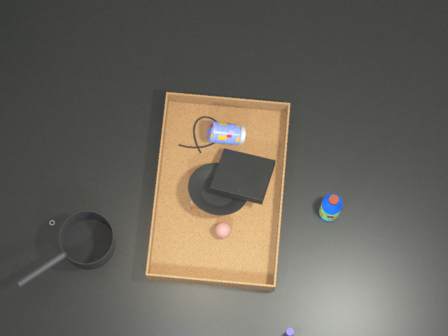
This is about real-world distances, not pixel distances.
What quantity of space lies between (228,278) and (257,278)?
90 mm

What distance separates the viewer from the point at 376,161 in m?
3.725

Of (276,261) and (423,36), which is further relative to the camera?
(423,36)

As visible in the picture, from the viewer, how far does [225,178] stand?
361.9 cm

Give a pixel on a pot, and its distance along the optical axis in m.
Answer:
(81,243), 3.637 m

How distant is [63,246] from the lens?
3611mm

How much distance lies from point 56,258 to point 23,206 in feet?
0.819

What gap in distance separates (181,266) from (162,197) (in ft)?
0.768

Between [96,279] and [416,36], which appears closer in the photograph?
[96,279]

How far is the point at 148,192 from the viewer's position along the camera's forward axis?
3690 mm

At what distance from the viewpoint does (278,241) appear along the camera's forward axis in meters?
3.571

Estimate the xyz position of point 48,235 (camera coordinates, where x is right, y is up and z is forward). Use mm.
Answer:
(-555, -214, 3648)

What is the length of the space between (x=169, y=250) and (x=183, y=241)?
54 millimetres

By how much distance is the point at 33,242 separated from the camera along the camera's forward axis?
364.2 centimetres

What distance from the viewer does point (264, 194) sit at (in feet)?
11.758

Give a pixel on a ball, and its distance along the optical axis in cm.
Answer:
(222,229), 360.0 cm

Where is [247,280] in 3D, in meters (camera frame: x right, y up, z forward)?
(0.073, -0.352, 3.609)

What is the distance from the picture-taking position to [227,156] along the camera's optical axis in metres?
3.673
